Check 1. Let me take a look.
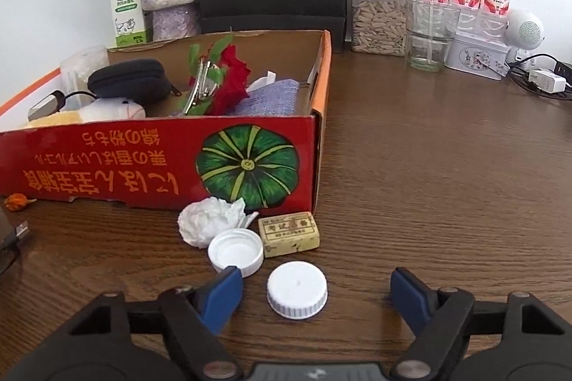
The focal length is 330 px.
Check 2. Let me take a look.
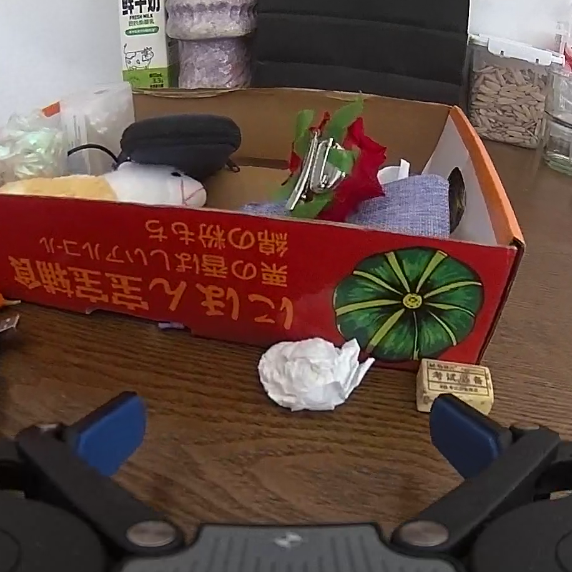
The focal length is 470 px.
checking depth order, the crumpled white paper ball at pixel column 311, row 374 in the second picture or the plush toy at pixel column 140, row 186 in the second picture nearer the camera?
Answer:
the crumpled white paper ball
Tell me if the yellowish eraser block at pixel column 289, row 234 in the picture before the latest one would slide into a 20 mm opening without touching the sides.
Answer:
nope
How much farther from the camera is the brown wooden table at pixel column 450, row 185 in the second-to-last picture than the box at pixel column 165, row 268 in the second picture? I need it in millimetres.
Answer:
45 mm
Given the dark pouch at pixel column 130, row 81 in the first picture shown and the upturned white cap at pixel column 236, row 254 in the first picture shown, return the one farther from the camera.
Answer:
the dark pouch
